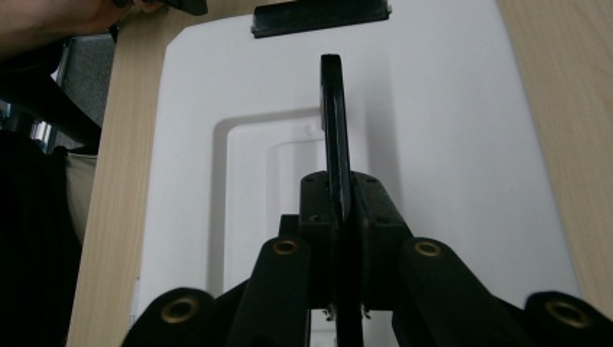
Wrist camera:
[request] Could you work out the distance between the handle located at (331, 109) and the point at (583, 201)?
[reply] 10.3 inches
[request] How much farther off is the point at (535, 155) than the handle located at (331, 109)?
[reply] 1.4 inches
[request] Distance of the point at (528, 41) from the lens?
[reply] 11.5 inches
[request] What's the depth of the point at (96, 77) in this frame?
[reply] 47.7 inches
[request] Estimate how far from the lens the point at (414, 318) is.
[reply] 2.5 inches
